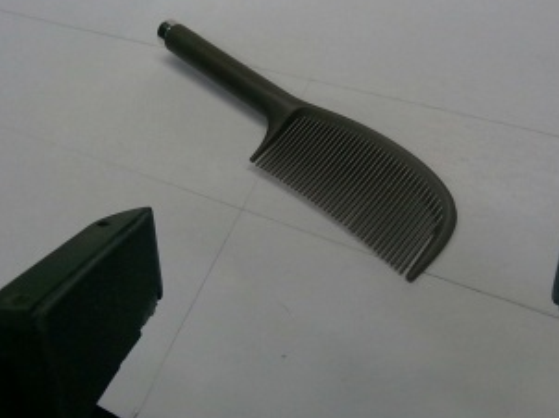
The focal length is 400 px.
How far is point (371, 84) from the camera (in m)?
0.239
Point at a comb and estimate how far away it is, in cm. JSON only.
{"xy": [352, 171], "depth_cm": 20.9}
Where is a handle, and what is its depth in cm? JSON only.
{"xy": [256, 91], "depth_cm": 23.0}
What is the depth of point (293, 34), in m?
0.265
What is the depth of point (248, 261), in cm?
20.1
